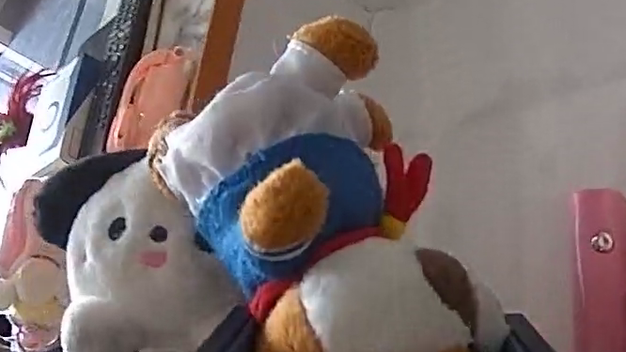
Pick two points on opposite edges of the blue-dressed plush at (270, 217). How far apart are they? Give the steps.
True size ≈ 3.5 cm
Edges: (215, 253), (368, 155)
Size in pixels = √((368 − 215)² + (253 − 155)²) = 182 px
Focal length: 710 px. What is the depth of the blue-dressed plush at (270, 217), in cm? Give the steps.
Distance = focal length × true size / size in pixels = 710 × 3.5 / 182 = 13.7 cm
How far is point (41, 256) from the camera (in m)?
0.483
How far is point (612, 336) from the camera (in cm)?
18.5
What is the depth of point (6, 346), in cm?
86.4
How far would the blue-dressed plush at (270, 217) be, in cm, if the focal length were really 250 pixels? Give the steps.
Distance = focal length × true size / size in pixels = 250 × 3.5 / 182 = 4.8 cm
